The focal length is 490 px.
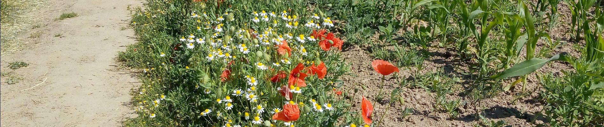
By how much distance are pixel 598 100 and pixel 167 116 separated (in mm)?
2514

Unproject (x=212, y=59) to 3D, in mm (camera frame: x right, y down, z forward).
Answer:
(-529, -25, 2893)

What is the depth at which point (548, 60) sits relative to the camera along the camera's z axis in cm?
261

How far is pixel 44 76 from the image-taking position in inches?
148

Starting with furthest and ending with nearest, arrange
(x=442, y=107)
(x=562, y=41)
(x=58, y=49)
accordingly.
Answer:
(x=58, y=49)
(x=562, y=41)
(x=442, y=107)

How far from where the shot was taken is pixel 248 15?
3.78 m

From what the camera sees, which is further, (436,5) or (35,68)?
(35,68)

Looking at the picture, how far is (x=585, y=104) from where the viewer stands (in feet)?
8.51

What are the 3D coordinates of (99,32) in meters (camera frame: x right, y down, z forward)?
(-1.90, -0.29, 4.61)

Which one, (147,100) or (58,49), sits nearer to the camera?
(147,100)

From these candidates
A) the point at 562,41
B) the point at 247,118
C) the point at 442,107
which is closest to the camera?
the point at 247,118

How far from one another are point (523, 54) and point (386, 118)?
4.03ft

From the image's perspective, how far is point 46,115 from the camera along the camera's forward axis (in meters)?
3.23

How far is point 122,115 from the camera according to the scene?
3.20 m

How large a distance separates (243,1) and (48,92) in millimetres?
1608

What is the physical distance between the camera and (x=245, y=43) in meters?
2.96

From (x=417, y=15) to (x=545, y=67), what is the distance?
1107mm

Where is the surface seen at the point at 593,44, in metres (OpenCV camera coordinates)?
(1.66, -0.11, 2.78)

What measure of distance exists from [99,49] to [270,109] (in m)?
2.23

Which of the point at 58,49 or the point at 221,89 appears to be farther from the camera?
the point at 58,49

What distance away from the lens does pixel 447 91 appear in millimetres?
3014

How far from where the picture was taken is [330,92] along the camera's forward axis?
320 cm

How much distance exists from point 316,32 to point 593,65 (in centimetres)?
173
